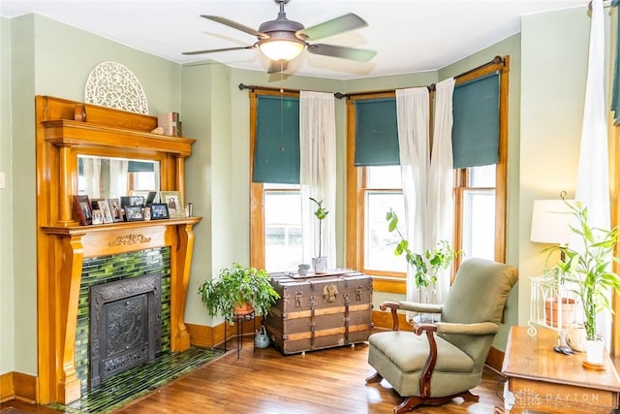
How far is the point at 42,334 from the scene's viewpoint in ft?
10.3

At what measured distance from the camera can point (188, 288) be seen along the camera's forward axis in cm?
436

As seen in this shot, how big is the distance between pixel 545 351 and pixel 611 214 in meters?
1.00

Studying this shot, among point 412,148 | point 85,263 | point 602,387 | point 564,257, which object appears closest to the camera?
point 602,387

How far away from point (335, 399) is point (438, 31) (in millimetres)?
2972

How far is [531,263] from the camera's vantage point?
3.11 m

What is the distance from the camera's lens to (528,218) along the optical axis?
3115mm

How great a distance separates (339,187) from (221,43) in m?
2.00

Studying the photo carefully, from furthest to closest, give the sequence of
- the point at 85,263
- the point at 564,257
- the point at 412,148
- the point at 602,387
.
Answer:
the point at 412,148
the point at 85,263
the point at 564,257
the point at 602,387

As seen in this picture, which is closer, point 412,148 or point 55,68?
point 55,68

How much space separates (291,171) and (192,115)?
3.82 feet

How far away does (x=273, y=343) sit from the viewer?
14.0ft

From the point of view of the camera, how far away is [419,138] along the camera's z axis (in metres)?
4.47

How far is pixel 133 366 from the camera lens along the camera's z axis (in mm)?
3729

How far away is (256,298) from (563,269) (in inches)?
99.8

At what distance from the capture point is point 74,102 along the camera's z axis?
333 centimetres

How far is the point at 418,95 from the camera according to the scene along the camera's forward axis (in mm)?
4500

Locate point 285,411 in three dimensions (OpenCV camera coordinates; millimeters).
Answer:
(-172, 1427, 3027)

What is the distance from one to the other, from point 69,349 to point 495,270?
3221 millimetres

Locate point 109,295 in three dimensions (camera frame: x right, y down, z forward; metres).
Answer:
(-1.62, 0.71, 3.51)

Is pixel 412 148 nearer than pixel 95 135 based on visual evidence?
No

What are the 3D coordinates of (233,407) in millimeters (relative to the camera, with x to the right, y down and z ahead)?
(-542, 1428, 3088)

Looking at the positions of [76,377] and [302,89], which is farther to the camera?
[302,89]
